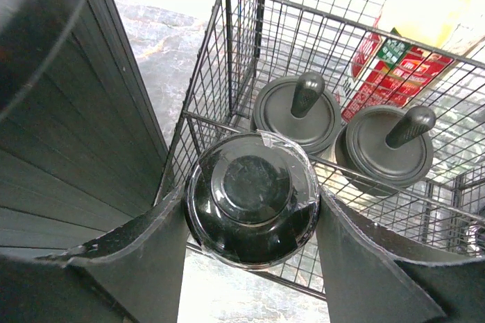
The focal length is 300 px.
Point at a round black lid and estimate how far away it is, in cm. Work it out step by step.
Pixel: (295, 107)
Endpoints: (262, 89), (341, 126)
Apparent size = √((341 − 262)² + (126 − 89)²) = 87 px
Actual size ≈ 6.0 cm
Depth = focal length × actual size / apparent size = 300 × 6.0 / 87 = 20.7 cm
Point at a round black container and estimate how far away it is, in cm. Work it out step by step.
Pixel: (252, 191)
Endpoints: (252, 132), (252, 269)
Apparent size = 269 − 132 = 137 px
Actual size ≈ 5.6 cm
Depth = focal length × actual size / apparent size = 300 × 5.6 / 137 = 12.3 cm
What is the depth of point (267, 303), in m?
0.292
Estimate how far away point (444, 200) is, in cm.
32.3
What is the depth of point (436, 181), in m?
0.315
